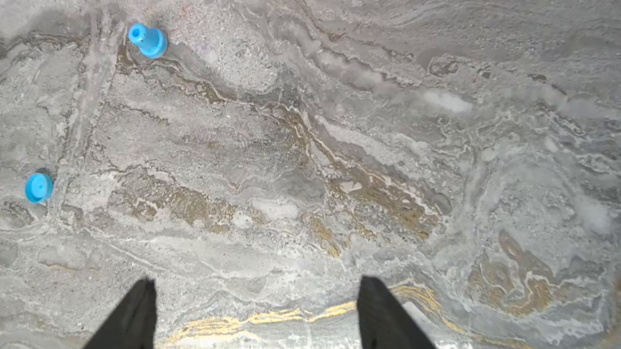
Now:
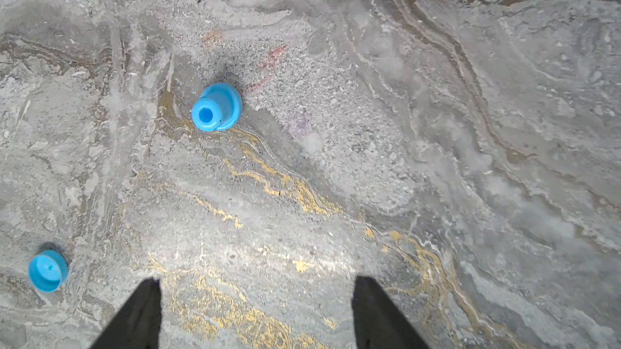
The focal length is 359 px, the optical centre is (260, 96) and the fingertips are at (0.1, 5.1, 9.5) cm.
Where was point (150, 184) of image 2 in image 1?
[111, 109]
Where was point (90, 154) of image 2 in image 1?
[74, 97]
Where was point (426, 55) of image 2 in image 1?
out of view
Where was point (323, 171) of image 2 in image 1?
[219, 74]
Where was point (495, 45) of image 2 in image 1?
out of view
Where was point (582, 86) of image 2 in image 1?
out of view
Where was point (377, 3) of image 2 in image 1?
out of view
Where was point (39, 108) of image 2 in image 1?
[44, 74]
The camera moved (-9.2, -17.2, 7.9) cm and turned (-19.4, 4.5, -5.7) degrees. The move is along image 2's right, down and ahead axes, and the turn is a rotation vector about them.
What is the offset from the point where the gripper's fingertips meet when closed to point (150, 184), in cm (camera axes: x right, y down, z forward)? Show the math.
Same point in image 1: (111, 109)
Lens distortion: small
Corrected for the turn = (111, 109) rotated by (19.4, -4.5, 5.7) degrees = (73, -36)
Parallax in y = -36 − 184 = -220 px
Pixels from centre = -36 − 96 = -132 px
Depth = (focal length × move down − pixels from centre × move ahead) ÷ parallax = (359 × (-17.2) − (-132) × 7.9) ÷ (-220) = (-6174.8 − (-1042.8)) ÷ (-220) = -5132 ÷ (-220) = 23.3 cm
Right of the camera ≈ -7.1 cm
Down from the camera ≈ 5.3 cm
From the fingertips = (right, down, depth) − fingertips = (-7.1, 5.3, 23.3) − (0.1, 5.1, 9.5) = (-7.2, 0.2, 13.8) cm
Is that point where the fingertips would close? no
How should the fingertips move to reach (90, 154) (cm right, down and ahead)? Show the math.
Same point in image 1: (74, 97)
Lens distortion: small
Corrected for the turn = (74, 97) rotated by (19.4, -4.5, 5.7) degrees = (29, -55)
Parallax in y = -55 − 154 = -209 px
Pixels from centre = -55 − 96 = -151 px
Depth = (focal length × move down − pixels from centre × move ahead) ÷ parallax = (359 × (-17.2) − (-151) × 7.9) ÷ (-209) = (-6174.8 − (-1192.9)) ÷ (-209) = -4981.9 ÷ (-209) = 23.8 cm
Right of the camera ≈ -11.2 cm
Down from the camera ≈ 3.6 cm
From the fingertips = (right, down, depth) − fingertips = (-11.2, 3.6, 23.8) − (0.1, 5.1, 9.5) = (-11.3, -1.5, 14.3) cm
Is that point where the fingertips would close? no
